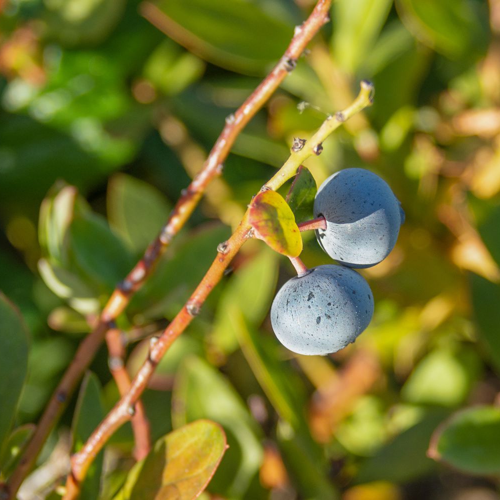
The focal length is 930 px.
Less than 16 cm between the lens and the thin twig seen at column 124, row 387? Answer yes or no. yes
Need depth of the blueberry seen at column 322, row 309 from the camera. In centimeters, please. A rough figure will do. 8 cm
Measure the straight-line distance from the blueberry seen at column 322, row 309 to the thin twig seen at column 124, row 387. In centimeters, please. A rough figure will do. 4 cm
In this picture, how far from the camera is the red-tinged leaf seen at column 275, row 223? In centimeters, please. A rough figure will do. 8 cm
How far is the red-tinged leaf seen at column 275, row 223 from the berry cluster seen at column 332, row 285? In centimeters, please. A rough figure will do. 1 cm
